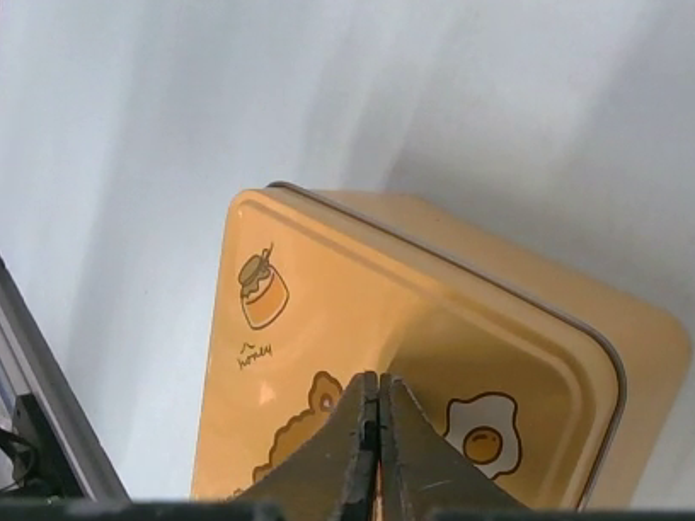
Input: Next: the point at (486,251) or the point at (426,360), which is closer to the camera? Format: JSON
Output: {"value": "point at (426,360)"}
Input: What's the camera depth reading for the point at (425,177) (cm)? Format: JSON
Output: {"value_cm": 21.1}
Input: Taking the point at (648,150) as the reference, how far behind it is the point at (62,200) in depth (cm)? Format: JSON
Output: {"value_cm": 27.9}
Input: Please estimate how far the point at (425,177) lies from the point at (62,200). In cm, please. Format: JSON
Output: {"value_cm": 30.6}
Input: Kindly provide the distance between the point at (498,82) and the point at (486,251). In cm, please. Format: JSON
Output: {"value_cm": 5.2}
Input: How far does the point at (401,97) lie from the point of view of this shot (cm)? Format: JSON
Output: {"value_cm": 21.7}
